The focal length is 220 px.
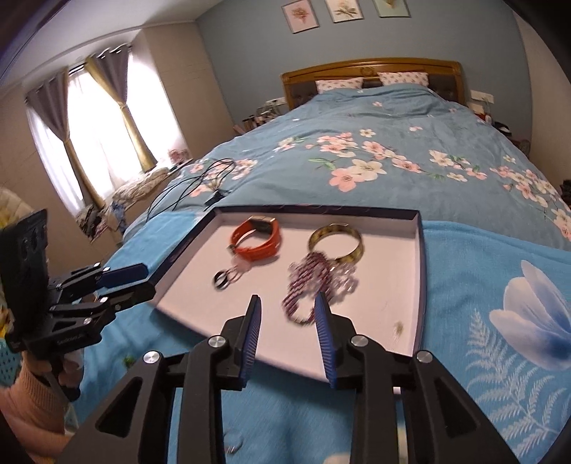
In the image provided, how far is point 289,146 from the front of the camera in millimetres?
716

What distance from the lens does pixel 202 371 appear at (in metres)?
0.060

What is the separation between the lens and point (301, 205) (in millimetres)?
275

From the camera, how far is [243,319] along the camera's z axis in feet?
0.318

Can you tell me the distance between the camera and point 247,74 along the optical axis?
1980 millimetres

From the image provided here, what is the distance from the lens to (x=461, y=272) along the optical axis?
165 millimetres

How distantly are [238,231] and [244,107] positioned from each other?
2.748m

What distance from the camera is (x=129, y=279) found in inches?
7.30

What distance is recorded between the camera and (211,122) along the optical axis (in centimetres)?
230.3

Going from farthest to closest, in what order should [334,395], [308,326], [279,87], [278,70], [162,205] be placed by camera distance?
[279,87] → [278,70] → [162,205] → [308,326] → [334,395]

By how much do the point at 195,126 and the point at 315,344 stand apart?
8.844 ft

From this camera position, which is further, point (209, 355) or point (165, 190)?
point (165, 190)

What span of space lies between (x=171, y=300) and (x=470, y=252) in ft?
1.178

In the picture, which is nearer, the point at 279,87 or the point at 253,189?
the point at 253,189

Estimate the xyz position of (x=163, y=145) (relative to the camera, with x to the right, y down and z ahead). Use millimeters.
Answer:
(-1472, -1219, 2124)

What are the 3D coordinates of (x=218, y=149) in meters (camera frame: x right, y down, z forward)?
(-0.408, -0.587, 1.175)

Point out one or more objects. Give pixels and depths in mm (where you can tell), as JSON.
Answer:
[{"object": "purple bead bracelet", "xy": [306, 281]}, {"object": "orange watch band", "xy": [257, 239]}, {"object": "tortoiseshell bangle", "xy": [335, 243]}, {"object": "black ring", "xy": [221, 278]}, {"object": "shallow dark-rimmed tray", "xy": [421, 257], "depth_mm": 174}]

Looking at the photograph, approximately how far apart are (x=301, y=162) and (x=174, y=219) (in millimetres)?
346
